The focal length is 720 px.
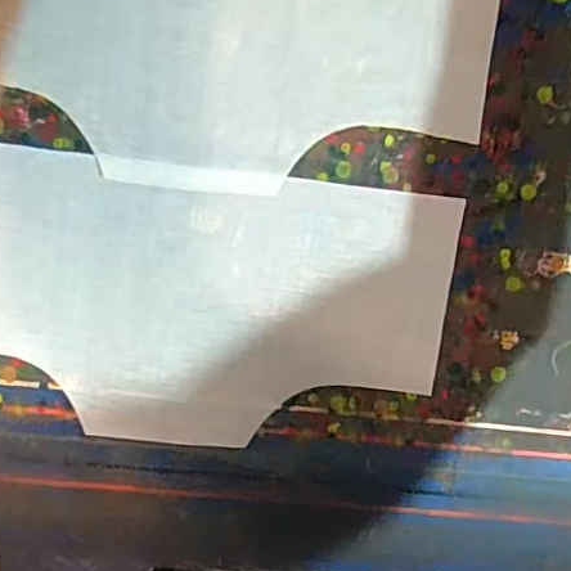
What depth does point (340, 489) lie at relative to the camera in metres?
0.45

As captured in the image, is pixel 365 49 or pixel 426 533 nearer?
pixel 365 49

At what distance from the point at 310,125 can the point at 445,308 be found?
0.14 meters

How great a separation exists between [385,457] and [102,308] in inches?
7.71

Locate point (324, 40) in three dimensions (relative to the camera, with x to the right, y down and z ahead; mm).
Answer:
(23, -138, 412)

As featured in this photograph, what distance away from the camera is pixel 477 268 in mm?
434

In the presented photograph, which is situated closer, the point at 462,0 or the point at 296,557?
the point at 462,0

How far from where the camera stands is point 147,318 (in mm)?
427

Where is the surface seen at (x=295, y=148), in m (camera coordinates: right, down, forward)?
(0.006, -0.078, 0.418)

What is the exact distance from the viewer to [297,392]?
43.7 cm

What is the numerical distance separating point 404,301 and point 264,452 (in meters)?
0.13

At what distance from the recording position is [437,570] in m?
0.46

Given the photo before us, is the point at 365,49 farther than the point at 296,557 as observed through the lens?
No

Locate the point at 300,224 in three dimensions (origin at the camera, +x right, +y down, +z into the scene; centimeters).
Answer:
(0.9, -3.5, 42.3)

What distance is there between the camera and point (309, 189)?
42.1 cm

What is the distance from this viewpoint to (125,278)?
0.42 meters

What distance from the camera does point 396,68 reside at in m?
0.42

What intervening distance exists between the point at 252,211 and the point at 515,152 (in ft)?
0.52

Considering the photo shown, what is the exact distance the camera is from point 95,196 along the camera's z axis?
0.41 m

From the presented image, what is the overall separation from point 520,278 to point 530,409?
84 mm

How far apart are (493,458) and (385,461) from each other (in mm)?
70
